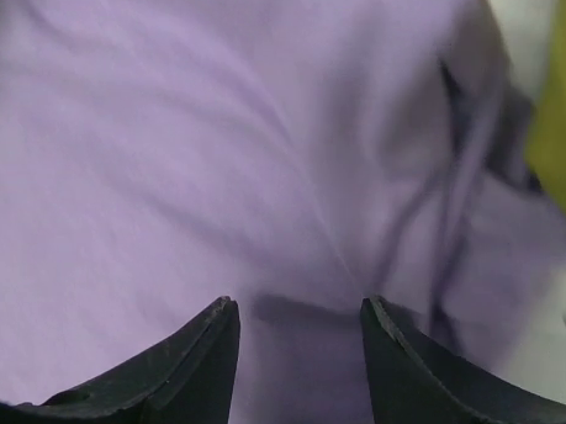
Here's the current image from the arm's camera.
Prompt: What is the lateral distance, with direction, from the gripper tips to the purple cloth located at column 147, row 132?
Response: Left: 2.2 inches.

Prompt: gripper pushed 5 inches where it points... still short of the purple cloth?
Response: No.

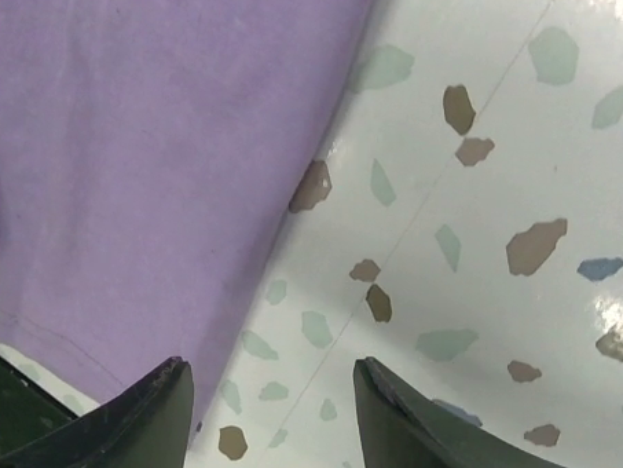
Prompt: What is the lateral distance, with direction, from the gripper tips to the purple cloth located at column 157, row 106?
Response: Left: 1.6 inches.

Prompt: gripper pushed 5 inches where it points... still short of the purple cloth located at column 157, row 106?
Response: No.

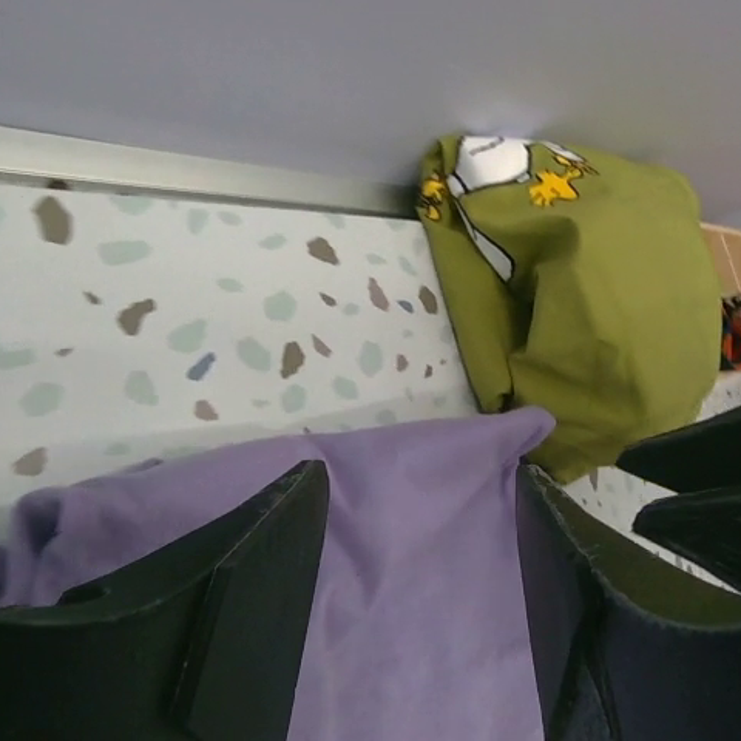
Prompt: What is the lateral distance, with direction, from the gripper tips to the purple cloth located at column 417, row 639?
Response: Left: 0.3 inches.

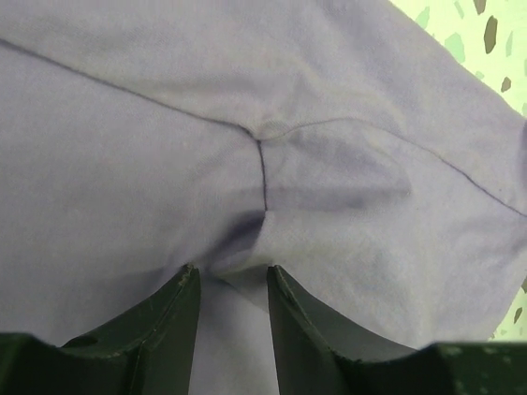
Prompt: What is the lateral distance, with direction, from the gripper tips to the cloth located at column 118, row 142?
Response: Left: 1.6 inches.

